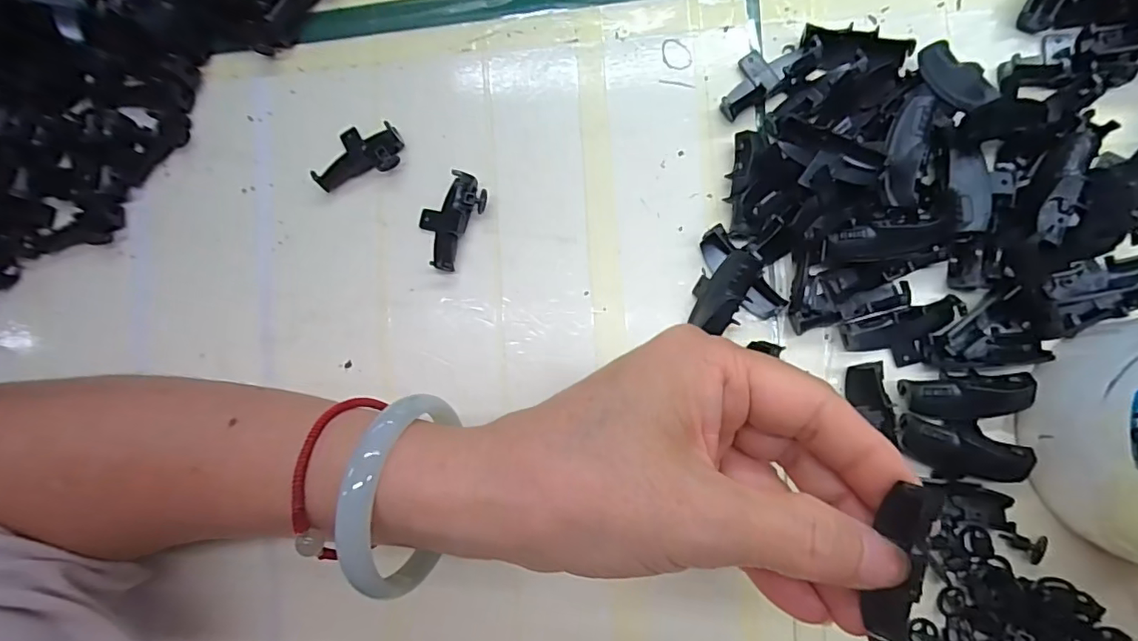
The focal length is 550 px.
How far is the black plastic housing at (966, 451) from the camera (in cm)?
19.9
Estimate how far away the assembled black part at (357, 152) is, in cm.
24.5
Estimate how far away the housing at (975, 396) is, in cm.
20.2
